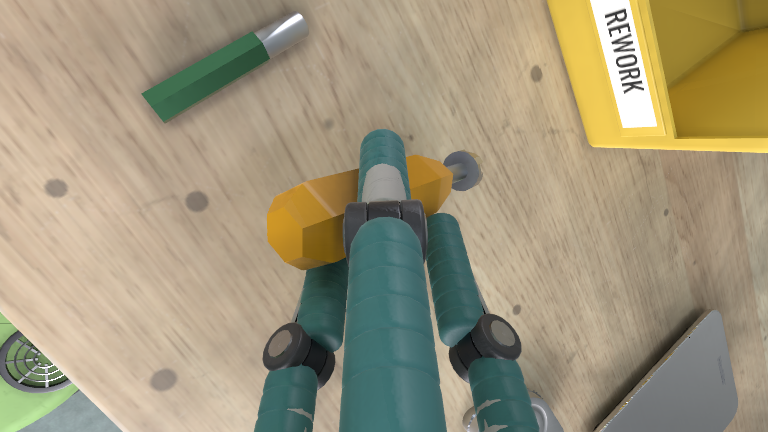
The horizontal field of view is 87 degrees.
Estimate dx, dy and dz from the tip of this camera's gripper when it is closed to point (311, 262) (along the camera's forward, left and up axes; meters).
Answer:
(-0.023, 0.020, -0.009)

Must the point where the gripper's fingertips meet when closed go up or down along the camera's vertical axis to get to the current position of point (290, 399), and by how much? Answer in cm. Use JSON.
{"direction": "down", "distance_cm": 4.1}

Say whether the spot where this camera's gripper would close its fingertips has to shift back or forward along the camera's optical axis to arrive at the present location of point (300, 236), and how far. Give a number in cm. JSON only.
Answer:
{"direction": "back", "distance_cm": 2.8}

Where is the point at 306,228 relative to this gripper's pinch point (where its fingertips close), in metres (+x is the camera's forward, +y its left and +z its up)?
(-0.029, 0.020, 0.000)

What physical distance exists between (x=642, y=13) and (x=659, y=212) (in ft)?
0.71

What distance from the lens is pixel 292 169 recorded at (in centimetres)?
23.1

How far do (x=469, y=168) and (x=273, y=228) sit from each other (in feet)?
0.35

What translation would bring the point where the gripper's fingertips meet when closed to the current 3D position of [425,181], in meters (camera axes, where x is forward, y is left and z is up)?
(0.009, -0.014, 0.015)

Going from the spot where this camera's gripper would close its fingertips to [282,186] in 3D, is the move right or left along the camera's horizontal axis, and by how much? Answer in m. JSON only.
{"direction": "left", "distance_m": 0.058}

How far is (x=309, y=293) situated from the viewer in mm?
119

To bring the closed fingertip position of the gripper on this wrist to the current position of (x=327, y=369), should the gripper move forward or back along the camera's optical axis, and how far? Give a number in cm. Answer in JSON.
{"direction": "back", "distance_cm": 2.1}

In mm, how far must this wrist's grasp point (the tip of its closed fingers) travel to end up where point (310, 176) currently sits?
115

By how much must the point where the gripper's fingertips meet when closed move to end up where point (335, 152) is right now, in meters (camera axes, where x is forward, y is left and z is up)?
(0.108, 0.029, 0.041)

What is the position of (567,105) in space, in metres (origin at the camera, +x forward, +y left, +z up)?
(0.315, -0.143, 0.086)

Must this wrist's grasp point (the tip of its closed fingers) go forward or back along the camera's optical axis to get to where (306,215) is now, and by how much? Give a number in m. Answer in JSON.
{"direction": "back", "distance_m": 0.028}

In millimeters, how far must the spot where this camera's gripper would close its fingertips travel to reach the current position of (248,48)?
126

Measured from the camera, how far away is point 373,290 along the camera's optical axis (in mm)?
63

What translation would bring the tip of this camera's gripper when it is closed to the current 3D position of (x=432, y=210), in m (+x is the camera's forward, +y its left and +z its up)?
(0.018, -0.017, 0.005)

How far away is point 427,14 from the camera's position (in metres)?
0.25
